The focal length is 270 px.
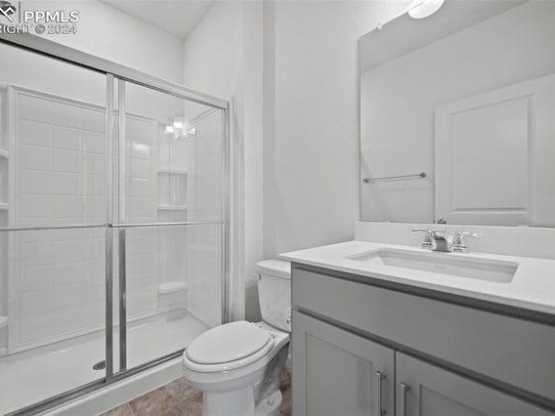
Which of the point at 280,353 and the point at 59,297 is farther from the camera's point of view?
the point at 59,297

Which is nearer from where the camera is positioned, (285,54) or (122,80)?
(122,80)

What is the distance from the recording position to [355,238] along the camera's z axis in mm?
1503

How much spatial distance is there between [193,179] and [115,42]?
56.5 inches

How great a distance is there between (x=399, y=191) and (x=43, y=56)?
1875mm

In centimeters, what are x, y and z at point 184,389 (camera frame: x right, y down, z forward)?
(-55, 106, 153)

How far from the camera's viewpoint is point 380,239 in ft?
4.57

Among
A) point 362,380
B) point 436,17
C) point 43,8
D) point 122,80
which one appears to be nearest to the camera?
point 362,380

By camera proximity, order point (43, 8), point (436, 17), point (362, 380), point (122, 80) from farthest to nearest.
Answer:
1. point (43, 8)
2. point (122, 80)
3. point (436, 17)
4. point (362, 380)

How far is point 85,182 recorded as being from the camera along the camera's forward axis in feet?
5.54

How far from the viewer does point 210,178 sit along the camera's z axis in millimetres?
2018

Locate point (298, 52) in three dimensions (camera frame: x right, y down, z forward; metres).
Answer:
(0.14, -1.05, 1.79)

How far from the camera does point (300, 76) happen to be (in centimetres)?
178

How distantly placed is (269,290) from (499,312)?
1.16 meters

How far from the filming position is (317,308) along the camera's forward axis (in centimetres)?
96

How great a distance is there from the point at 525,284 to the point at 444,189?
627mm

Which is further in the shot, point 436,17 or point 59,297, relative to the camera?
point 59,297

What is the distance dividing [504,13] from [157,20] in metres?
2.57

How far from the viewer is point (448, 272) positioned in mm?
1031

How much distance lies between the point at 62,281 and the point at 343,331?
1.94 m

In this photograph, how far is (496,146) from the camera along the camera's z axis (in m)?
1.08

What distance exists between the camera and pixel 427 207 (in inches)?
49.6

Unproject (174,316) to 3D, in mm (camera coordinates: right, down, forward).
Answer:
(-832, 876, 2108)
